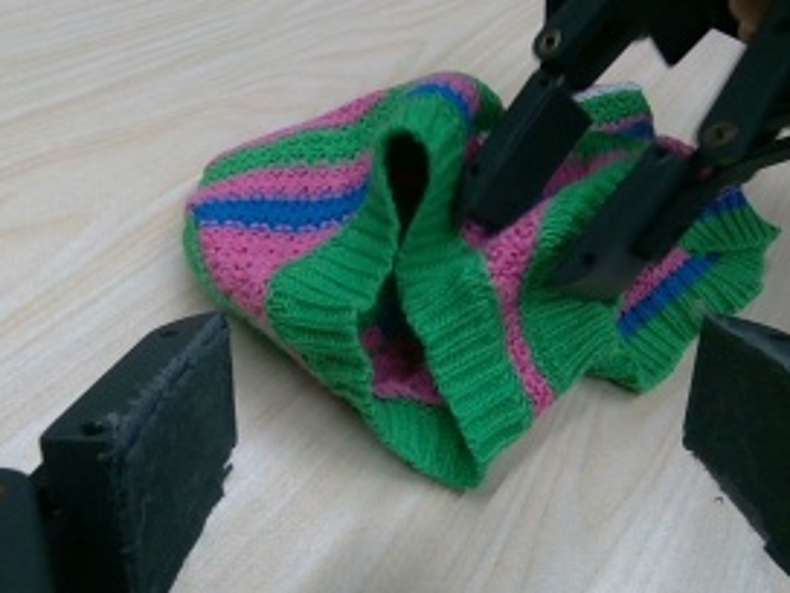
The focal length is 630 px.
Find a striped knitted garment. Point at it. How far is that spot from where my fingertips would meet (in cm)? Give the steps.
Where the fingertips would meet: at (460, 353), depth ≈ 11.4 cm
Striped knitted garment: at (405, 303), depth ≈ 15.3 cm
Ahead = object depth − fingertip depth = 15.3 − 11.4 = 3.9 cm
Right of the fingertips ≈ -1.0 cm
Down from the fingertips ≈ -0.9 cm
Straight-line distance = √(ahead² + right² + down²) = √(3.9² + (-1.0)² + (-0.9)²) = 4.1 cm
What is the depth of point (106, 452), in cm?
6.4
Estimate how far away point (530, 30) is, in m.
0.355
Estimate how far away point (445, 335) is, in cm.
15.2
